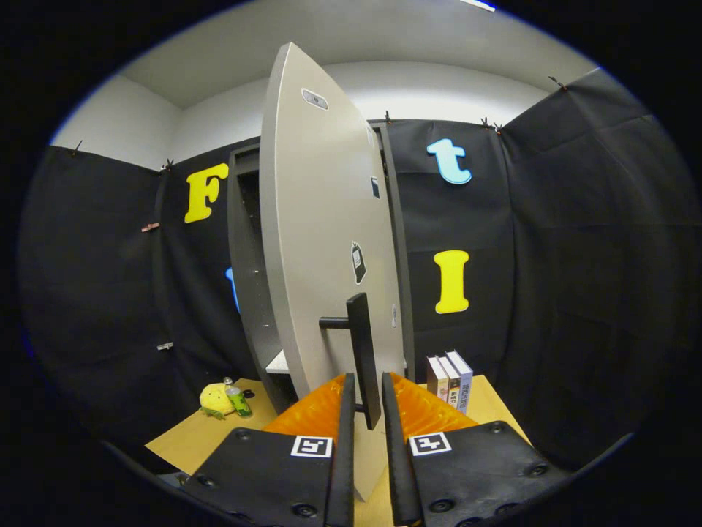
For this image, determine the depth of the small green bottle seen at (238,402).

roughly 60.2 cm

What's the distance from my viewpoint to the point at (475,356)?

roughly 95.7 cm

Camera-wise, the point at (540,249) or the pale shelf seen at (278,363), which is closer?

the pale shelf seen at (278,363)

I'd like to know the distance between the pale shelf seen at (278,363) and the grey shoe cabinet seen at (247,279).

roughly 25.2 cm

What's the z-distance of the grey shoe cabinet seen at (247,279) from the camera?

roughly 53.7 cm

Looking at this photo, would you say the point at (455,184) is nearer to the camera than the point at (550,259)?

no

What is the true 3D distance from the small green bottle seen at (238,402) to the point at (475,356)?

roughly 104.1 cm

